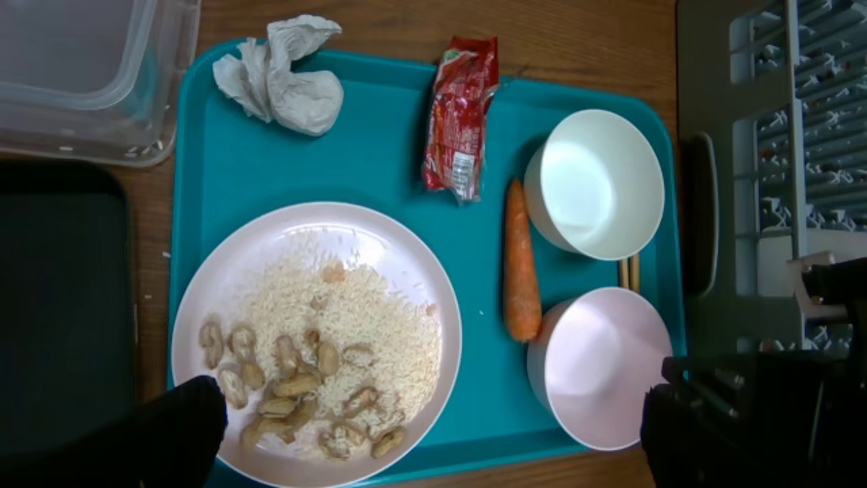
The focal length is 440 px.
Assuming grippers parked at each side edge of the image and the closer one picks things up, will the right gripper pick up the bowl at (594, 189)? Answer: Yes.
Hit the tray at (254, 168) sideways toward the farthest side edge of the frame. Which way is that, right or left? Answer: Right.
